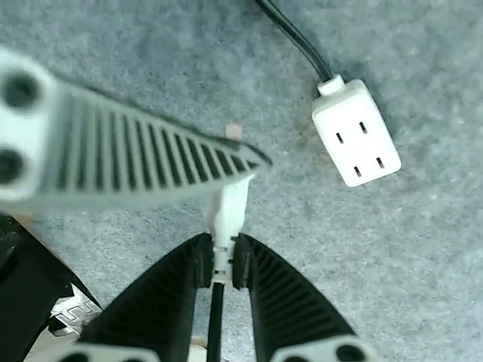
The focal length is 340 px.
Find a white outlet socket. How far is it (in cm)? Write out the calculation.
Location: (356, 143)
Endpoints: (330, 81), (374, 178)
Size in the image = √((374 - 330)² + (178 - 81)²) = 107 px
Real size ≈ 5.5 cm
Distance from the camera = focal length · real size / size in the image = 340 · 5.5 / 107 = 17.5 cm
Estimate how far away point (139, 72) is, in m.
0.17
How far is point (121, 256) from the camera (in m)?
0.23
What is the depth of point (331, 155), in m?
0.17
